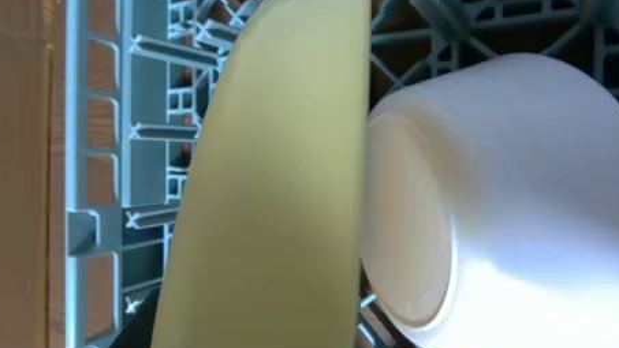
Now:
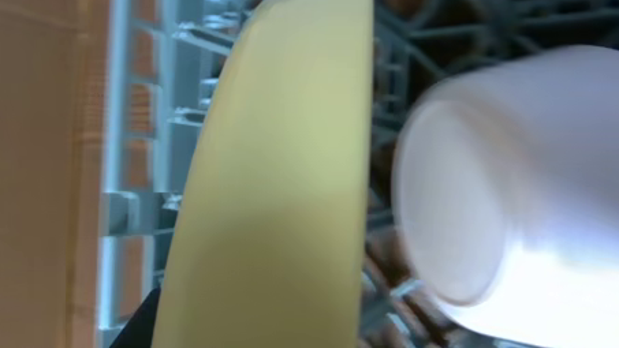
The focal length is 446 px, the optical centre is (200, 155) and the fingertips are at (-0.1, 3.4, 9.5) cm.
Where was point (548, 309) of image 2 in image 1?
[498, 327]
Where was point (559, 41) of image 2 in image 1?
[511, 43]
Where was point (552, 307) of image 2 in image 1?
[502, 326]
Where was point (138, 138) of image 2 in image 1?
[98, 154]
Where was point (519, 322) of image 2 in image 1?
[472, 341]
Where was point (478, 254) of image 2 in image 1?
[431, 271]
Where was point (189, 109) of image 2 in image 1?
[141, 125]
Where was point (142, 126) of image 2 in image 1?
[105, 141]
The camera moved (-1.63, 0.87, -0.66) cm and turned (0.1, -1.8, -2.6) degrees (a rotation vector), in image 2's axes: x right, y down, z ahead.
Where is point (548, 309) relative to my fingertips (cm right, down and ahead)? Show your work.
Same point in image 1: (498, 327)
Lens distortion: small
Corrected for the turn = (498, 327) rotated by (-0.1, 1.8, 2.6) degrees = (511, 346)
Shift in x = 511 - 548 = -37 px
Pixels from centre = 511 - 200 = 311 px
Depth = (focal length · move right - pixels from centre · move ahead) / shift = (446 · (-1.63) - 311 · (-0.66)) / (-37) = (-726.98 - (-205.26)) / (-37) = -521.72 / (-37) = 14.1 cm
Right of the camera ≈ 11.2 cm
Down from the camera ≈ 5.0 cm
Offset = (right, down, depth) - fingertips = (11.2, 5.0, 14.1) - (-0.1, 3.4, 9.5) = (11.3, 1.6, 4.6) cm
Would the fingertips close on that exact spot? no
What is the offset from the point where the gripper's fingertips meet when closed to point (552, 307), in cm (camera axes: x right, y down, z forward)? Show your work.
Same point in image 1: (502, 326)
Lens distortion: small
Corrected for the turn = (502, 326) rotated by (-0.1, 1.8, 2.6) degrees = (515, 345)
Shift in y = 345 - 307 = 38 px
Pixels from centre = 345 - 155 = 190 px
Depth = (focal length · move down - pixels from centre · move ahead) / shift = (446 · 0.87 - 190 · (-0.66)) / 38 = (388.02 - (-125.4)) / 38 = 513.42 / 38 = 13.5 cm
Right of the camera ≈ 10.8 cm
Down from the camera ≈ 4.7 cm
Offset = (right, down, depth) - fingertips = (10.8, 4.7, 13.5) - (-0.1, 3.4, 9.5) = (10.9, 1.3, 4.0) cm
Would the fingertips close on that exact spot? no
